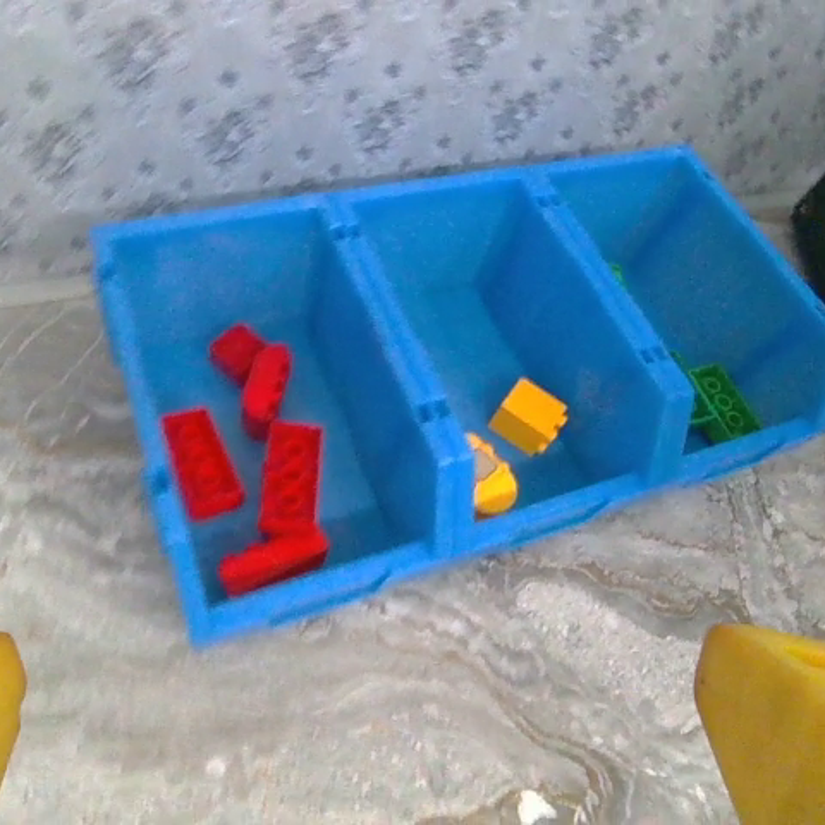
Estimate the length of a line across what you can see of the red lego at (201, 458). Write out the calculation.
Actual size ≈ 6.5 cm
Endpoints: (186, 412), (220, 513)
Apparent size = √((220 − 186)² + (513 − 412)²) = 107 px
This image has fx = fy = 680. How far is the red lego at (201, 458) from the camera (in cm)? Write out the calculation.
Distance = focal length × actual size / apparent size = 680 × 6.5 / 107 = 41.3 cm
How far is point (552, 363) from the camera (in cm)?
49.6
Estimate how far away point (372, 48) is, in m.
0.45
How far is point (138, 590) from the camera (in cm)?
40.6
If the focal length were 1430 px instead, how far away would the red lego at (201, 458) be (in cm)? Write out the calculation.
Distance = focal length × actual size / apparent size = 1430 × 6.5 / 107 = 86.9 cm
